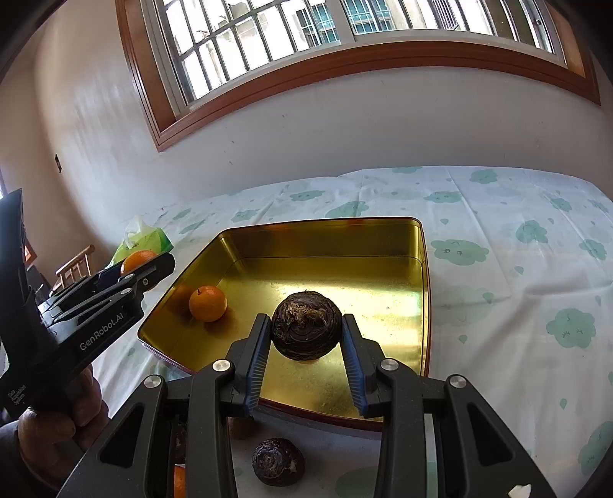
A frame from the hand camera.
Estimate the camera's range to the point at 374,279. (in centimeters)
Roughly 22 cm from the viewpoint.
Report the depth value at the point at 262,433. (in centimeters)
13 cm.
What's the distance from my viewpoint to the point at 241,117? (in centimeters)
57 cm or so.
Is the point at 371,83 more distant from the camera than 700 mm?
no
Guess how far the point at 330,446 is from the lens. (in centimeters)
I'd estimate 11 cm.
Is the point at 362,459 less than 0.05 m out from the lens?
no
